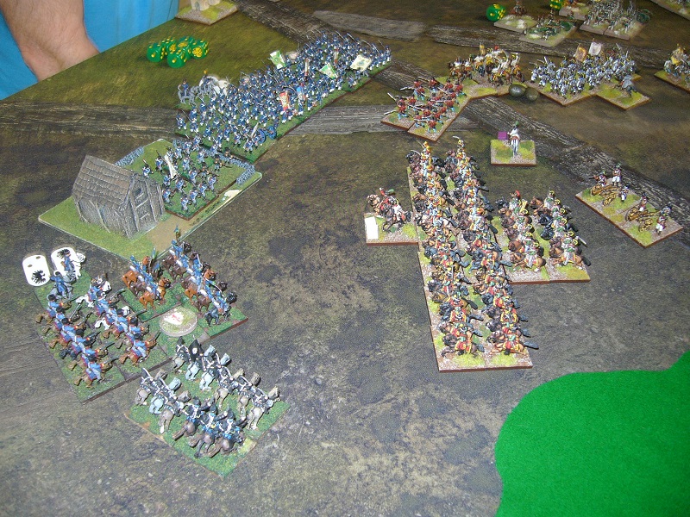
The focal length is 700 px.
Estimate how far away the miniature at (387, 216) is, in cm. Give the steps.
Edge pixels: (391, 188), (390, 244)
Actual span ≈ 4.4 cm
Span in pixels = √((391 − 390)² + (244 − 188)²) = 56 px
Depth = focal length × actual span / span in pixels = 700 × 4.4 / 56 = 55.0 cm
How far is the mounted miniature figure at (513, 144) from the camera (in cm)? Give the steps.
Edge pixels: (490, 145), (535, 146)
Actual span ≈ 4.1 cm
Span in pixels = √((535 − 490)² + (146 − 145)²) = 45 px
Depth = focal length × actual span / span in pixels = 700 × 4.1 / 45 = 63.8 cm
